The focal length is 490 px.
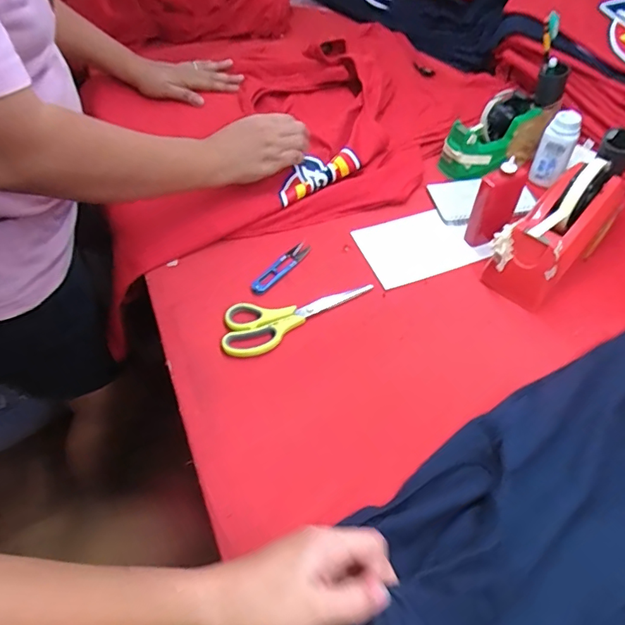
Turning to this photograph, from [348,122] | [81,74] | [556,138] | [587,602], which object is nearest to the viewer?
[587,602]

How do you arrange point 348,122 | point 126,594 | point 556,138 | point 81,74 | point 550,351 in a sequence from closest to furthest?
point 126,594 < point 550,351 < point 556,138 < point 348,122 < point 81,74

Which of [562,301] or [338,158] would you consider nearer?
[562,301]

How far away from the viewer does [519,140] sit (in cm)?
71.8

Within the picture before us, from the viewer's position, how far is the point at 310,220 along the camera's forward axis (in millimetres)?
678

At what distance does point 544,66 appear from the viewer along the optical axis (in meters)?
0.683

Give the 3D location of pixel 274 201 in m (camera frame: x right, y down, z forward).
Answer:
(-0.051, -0.150, 0.669)

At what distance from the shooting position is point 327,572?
317mm

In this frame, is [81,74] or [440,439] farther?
[81,74]

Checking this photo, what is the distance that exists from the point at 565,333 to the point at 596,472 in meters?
0.186

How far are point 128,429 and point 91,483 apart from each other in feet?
2.100

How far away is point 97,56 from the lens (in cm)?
79.2

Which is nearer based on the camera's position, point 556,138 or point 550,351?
point 550,351

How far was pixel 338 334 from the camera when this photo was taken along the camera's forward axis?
56.4cm

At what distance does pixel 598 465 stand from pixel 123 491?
1348 millimetres

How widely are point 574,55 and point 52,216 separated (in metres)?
0.765

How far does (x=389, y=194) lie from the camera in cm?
70.0

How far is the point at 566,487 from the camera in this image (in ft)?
1.377

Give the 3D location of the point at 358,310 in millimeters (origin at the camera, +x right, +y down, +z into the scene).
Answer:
(54, -2, 584)

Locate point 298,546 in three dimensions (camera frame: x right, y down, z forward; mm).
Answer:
(-9, 153, 322)

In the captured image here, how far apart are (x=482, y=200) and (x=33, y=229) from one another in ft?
1.867

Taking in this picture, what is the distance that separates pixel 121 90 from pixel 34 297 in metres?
0.431

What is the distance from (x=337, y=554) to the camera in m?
0.323
